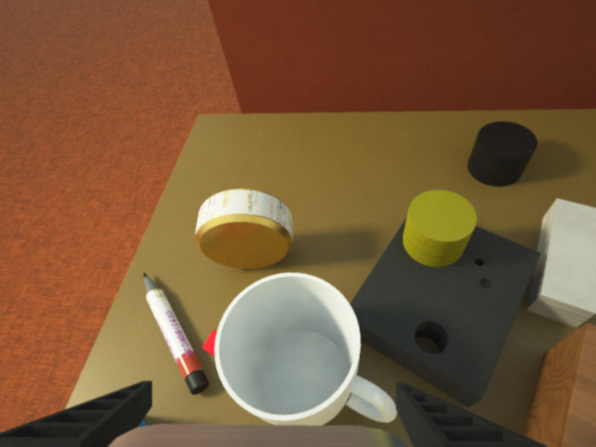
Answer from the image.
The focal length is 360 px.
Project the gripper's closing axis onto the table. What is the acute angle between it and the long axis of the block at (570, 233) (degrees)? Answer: 63
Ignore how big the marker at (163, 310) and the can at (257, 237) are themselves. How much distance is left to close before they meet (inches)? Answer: 2.1
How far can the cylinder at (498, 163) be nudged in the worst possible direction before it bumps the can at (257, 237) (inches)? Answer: 7.9
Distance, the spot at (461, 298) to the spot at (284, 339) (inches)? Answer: 5.7
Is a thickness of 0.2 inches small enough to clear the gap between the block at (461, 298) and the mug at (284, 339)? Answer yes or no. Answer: Yes
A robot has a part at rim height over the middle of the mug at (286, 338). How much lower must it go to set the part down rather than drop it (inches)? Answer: 3.5
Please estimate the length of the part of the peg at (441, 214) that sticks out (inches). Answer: 1.5
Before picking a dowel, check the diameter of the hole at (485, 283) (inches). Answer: 0.3
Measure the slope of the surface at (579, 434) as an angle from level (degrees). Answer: 0
